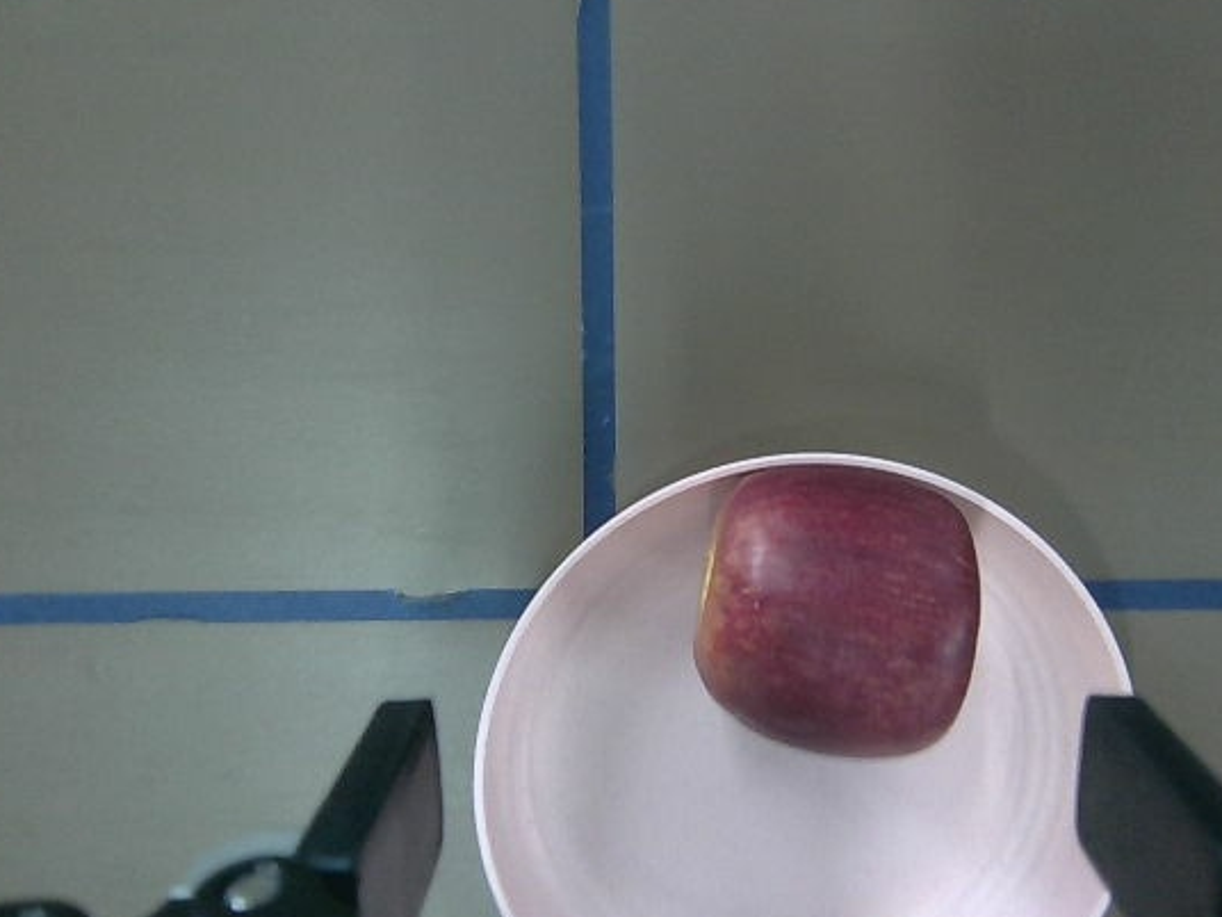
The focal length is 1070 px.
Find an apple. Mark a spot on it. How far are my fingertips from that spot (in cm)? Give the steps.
Where the fingertips would meet: pixel (756, 731), depth ≈ 15.9 cm
Apple: pixel (840, 591), depth ≈ 25.7 cm
Forward = object depth - fingertip depth = 25.7 - 15.9 = 9.8 cm
Right of the fingertips ≈ 2.7 cm
Down from the fingertips ≈ -1.0 cm
Straight-line distance = sqrt(forward^2 + right^2 + down^2) = sqrt(9.8^2 + 2.7^2 + (-1.0)^2) = 10.2 cm
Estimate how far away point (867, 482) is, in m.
0.281
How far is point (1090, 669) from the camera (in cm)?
32.0
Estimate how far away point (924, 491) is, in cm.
28.6
